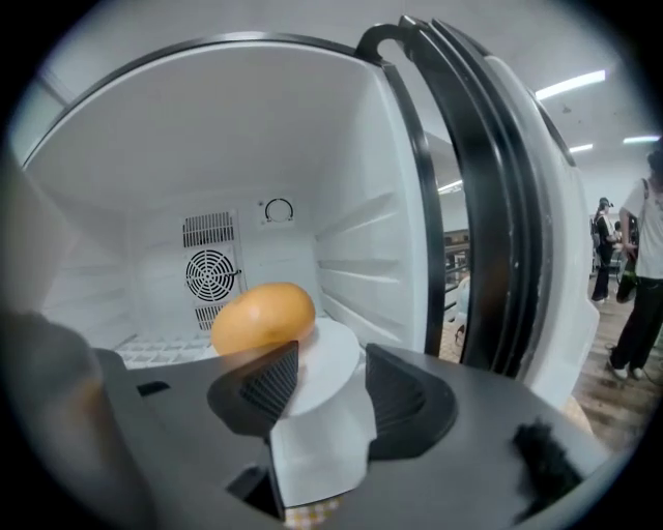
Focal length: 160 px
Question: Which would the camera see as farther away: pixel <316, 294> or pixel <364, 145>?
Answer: Pixel <316, 294>

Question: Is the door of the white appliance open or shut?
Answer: The door is open.

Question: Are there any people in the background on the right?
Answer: Yes, there are people standing in the background on the right.

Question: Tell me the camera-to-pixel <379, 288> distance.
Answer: About 11.0 centimeters

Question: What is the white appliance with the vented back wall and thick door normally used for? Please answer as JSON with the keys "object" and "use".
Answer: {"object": "white appliance with a vented back wall and thick door", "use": "keeping food and drinks at a controlled temperature"}

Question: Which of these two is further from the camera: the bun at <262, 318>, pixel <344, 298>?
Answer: Pixel <344, 298>

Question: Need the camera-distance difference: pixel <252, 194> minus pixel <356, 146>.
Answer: About 11.2 centimeters

